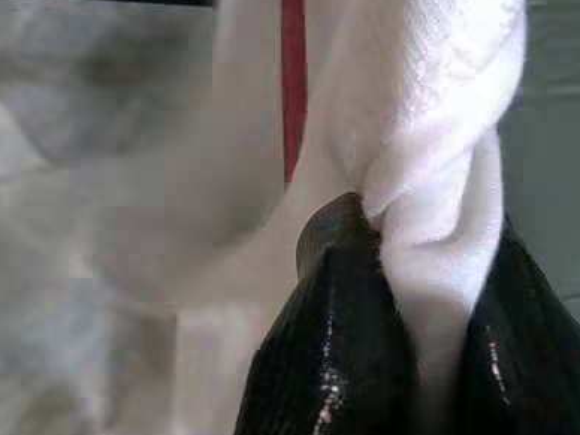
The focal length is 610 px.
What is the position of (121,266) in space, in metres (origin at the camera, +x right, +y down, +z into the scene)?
(-0.217, 0.063, 0.823)

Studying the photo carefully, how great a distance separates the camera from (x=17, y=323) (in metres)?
0.80

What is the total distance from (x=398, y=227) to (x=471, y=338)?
0.01 m

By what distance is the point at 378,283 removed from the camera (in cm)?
6.5

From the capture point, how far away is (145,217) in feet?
2.76

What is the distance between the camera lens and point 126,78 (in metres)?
0.90

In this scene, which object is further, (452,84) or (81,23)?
(81,23)

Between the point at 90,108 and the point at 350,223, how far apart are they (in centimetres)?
86.8

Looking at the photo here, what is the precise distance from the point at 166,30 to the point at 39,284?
1.350ft

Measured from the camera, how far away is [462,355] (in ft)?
0.21

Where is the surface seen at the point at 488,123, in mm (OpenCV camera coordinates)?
(23, -11, 67)

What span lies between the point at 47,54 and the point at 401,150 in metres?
0.94

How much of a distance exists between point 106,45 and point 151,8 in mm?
96

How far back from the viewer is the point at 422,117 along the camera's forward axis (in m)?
0.07

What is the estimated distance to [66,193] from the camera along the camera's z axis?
843 millimetres

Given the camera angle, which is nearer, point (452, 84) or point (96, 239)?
point (452, 84)

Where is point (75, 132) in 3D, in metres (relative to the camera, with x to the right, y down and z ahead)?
(-0.295, -0.120, 0.866)

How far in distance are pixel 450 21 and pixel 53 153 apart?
0.87 metres

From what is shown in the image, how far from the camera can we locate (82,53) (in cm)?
90.9

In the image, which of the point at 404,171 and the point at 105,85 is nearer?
the point at 404,171

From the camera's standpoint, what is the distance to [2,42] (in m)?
0.90
